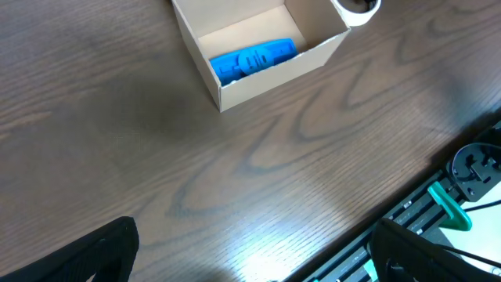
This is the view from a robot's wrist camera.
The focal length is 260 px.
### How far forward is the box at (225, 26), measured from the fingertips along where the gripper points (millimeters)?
It's 387 millimetres.

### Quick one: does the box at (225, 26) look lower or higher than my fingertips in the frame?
In the frame, the box at (225, 26) appears higher than the fingertips.

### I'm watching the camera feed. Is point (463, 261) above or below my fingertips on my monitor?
In the 2D image, point (463, 261) is below the fingertips.

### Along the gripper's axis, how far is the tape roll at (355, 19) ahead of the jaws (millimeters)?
407 millimetres or so.

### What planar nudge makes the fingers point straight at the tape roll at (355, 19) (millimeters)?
Approximately 174 millimetres to the right and 70 millimetres up.

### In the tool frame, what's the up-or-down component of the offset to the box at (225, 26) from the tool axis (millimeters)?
Roughly 59 millimetres up.

